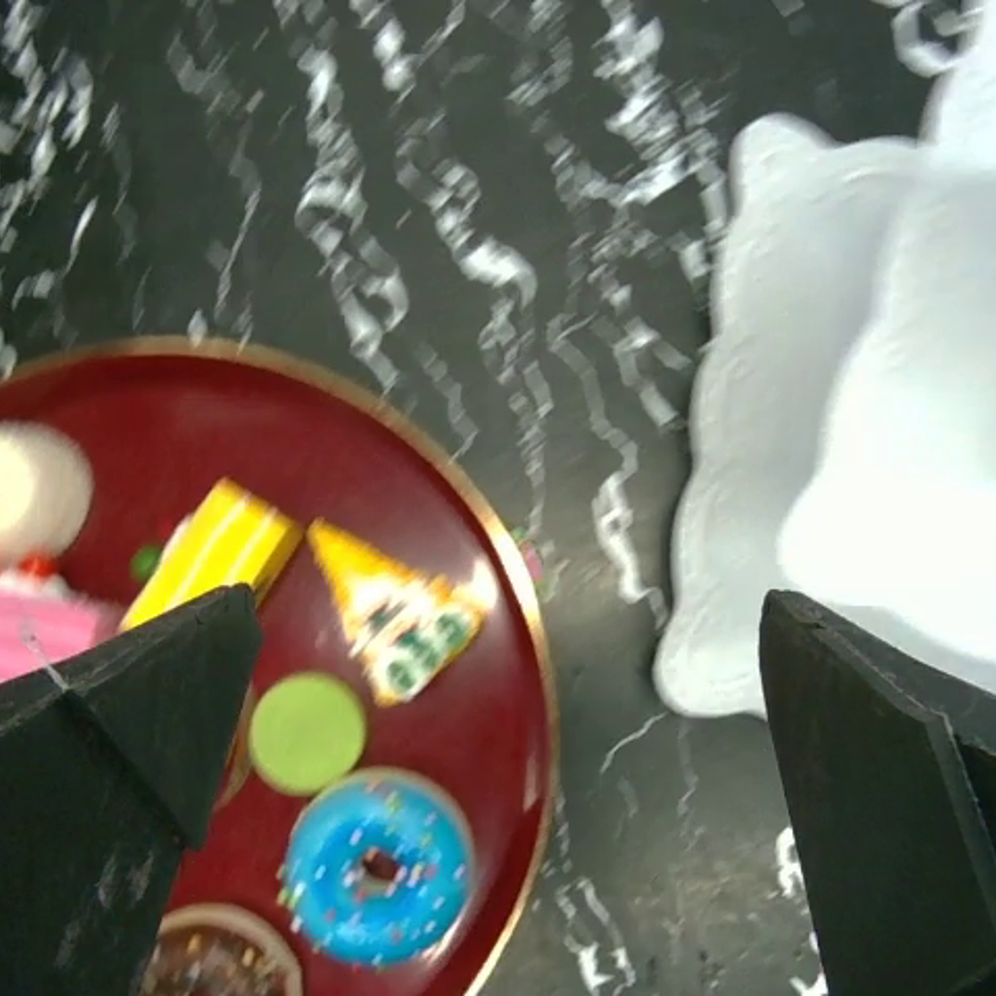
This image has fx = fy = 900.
Input: If the red plate seen at column 185, row 416 were nudged away from the picture's centre line, which way would it travel, right or left?
(A) right
(B) left
Output: B
Input: To keep a napkin apart from the red plate seen at column 185, row 416, which side of the photo, left or right, should it be placed on?
(A) left
(B) right
Output: B
